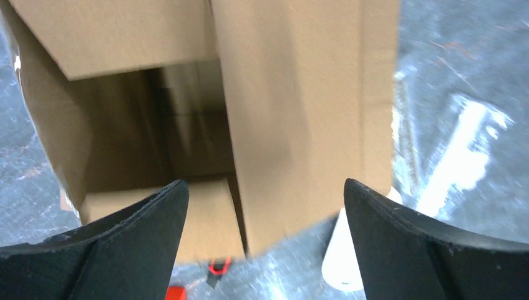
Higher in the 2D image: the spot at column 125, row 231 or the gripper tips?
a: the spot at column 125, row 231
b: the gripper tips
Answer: b
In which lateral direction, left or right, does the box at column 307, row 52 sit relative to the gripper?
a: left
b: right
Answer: b
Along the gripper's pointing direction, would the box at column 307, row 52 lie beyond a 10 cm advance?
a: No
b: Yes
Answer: a
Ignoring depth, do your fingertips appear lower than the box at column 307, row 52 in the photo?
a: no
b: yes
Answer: b
